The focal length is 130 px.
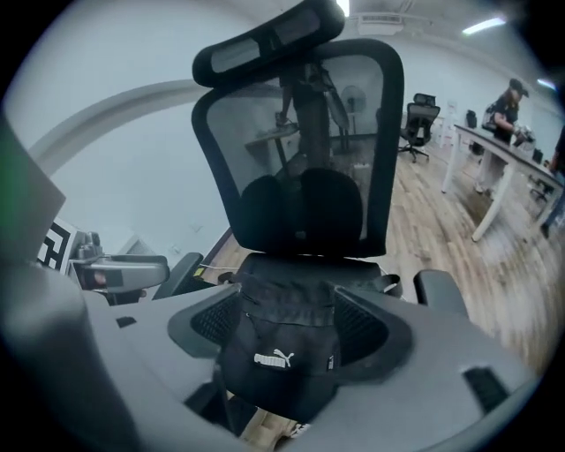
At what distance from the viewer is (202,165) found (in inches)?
39.25

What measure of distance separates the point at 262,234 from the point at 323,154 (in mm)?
279

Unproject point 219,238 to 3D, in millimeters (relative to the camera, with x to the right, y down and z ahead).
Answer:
(-629, 147, 1216)

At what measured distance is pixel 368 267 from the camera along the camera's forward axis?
13.60 inches

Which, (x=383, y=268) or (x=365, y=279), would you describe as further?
(x=383, y=268)

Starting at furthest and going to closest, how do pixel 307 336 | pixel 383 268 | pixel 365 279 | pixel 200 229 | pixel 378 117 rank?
pixel 200 229, pixel 383 268, pixel 365 279, pixel 307 336, pixel 378 117

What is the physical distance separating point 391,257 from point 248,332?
89.4cm

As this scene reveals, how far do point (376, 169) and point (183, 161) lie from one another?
121.0cm

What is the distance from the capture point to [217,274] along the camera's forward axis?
3.251 ft

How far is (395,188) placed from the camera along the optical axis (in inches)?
45.48

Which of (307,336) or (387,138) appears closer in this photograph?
(387,138)

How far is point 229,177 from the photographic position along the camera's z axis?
1.086ft

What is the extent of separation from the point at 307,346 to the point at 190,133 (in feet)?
4.72

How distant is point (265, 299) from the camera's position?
341 millimetres

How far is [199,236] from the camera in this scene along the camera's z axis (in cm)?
102.7

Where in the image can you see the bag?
(282, 349)

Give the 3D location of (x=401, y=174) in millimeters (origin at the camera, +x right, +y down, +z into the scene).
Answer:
(1475, -622, 1300)

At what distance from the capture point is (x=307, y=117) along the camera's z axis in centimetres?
21.5
